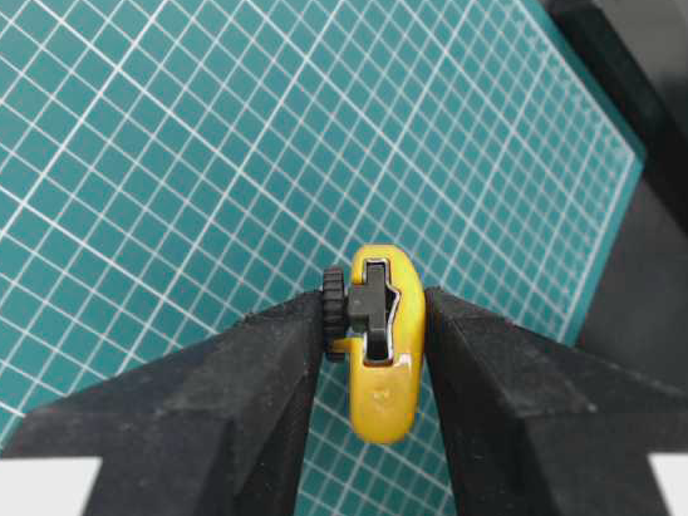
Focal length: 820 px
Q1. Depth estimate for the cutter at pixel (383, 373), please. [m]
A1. Estimated at 0.136 meters.

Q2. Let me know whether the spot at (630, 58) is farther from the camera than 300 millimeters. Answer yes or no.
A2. Yes

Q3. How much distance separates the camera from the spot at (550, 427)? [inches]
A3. Close to 3.4 inches.

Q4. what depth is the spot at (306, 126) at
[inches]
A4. The depth is 11.1 inches.

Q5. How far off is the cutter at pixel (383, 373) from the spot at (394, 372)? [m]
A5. About 0.002 meters, straight-line.

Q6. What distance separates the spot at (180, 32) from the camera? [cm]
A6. The camera is 25.3 centimeters from the spot at (180, 32).

